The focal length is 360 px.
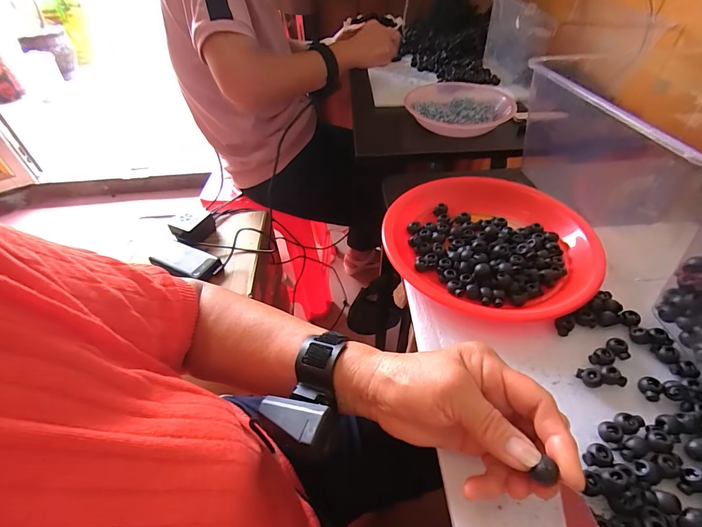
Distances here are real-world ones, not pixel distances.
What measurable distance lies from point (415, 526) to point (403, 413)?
577 mm

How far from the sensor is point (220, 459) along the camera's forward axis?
21.3cm

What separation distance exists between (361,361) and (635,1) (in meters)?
0.83

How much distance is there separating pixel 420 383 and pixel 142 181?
78.36 inches

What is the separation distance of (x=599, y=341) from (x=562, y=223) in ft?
0.50

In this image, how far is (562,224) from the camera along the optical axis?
41.8cm

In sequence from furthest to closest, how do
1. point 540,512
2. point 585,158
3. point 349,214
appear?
point 349,214, point 585,158, point 540,512

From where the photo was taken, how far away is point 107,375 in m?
0.19

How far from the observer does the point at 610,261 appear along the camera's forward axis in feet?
1.32

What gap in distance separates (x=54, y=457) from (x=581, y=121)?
0.77m

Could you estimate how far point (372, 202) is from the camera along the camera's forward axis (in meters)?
0.99

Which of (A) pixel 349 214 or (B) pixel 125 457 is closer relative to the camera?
(B) pixel 125 457

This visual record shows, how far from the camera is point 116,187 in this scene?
1809mm

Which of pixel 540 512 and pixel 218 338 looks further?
pixel 218 338

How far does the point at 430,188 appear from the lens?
47.6 cm

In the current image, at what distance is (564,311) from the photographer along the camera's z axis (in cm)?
33.0

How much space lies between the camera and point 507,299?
0.35 meters

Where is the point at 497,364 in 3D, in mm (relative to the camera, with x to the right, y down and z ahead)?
(99, 68, 241)

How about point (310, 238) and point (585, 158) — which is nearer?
point (585, 158)

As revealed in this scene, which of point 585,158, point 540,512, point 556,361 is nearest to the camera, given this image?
point 540,512

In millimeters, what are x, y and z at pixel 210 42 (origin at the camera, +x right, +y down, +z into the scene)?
(-243, -383, 617)

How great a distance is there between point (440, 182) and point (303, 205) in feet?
1.99

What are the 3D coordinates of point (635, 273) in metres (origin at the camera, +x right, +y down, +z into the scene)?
(0.306, 0.011, 0.382)
